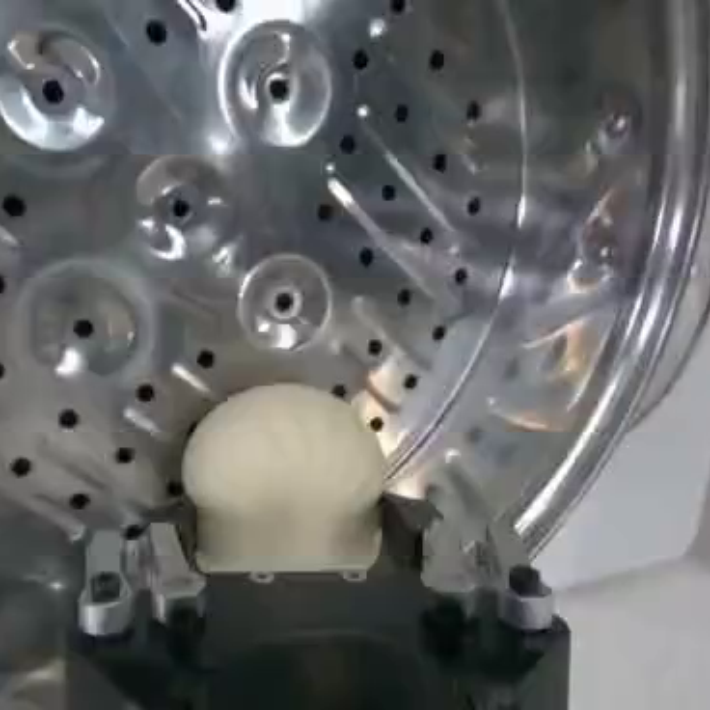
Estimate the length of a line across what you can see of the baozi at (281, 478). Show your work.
Actual span ~ 6.6 cm
Endpoints: (182, 478), (382, 478)
Apparent span = 382 - 182 = 200 px
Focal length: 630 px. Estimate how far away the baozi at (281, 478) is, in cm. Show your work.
Depth = focal length * actual span / apparent span = 630 * 6.6 / 200 = 20.8 cm
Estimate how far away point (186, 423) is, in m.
0.23
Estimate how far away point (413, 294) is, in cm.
24.8
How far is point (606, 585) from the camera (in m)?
0.58
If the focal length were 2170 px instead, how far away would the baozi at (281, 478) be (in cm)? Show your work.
Depth = focal length * actual span / apparent span = 2170 * 6.6 / 200 = 71.6 cm
